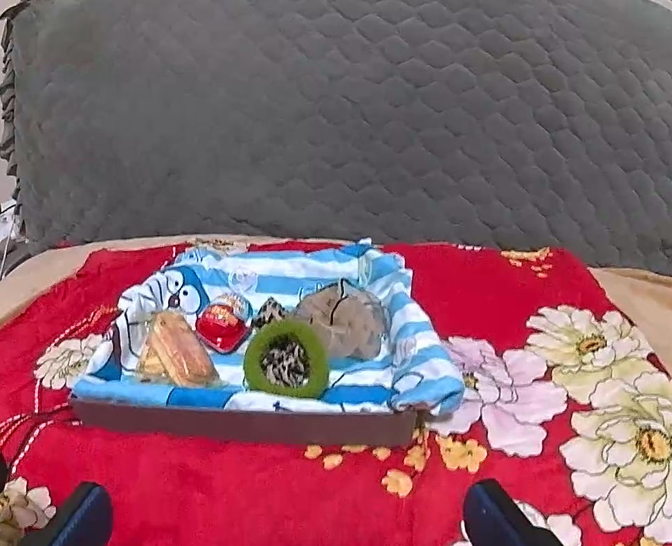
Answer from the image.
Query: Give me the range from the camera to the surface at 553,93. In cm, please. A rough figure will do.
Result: 63 centimetres
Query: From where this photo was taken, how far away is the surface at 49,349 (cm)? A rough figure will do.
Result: 40 centimetres
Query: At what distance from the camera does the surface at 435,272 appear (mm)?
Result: 565 millimetres
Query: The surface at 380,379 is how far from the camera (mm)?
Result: 373 millimetres
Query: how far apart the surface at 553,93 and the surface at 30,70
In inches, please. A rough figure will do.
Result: 40 inches
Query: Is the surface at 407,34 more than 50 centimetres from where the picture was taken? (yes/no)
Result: yes
